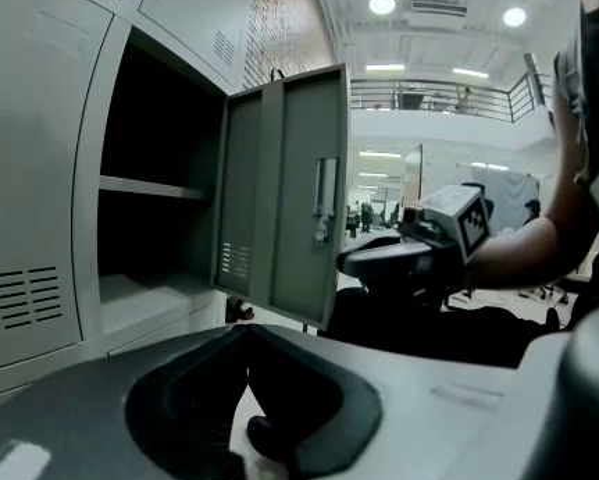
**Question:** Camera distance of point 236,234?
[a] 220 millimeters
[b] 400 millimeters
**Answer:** b

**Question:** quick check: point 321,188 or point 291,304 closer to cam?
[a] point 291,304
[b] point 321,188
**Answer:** b

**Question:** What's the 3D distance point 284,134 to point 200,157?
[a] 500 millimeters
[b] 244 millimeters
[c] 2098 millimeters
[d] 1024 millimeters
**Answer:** b

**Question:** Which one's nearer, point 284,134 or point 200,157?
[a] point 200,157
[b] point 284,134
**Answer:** b

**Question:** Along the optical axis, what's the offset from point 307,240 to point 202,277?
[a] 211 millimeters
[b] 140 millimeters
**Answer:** b

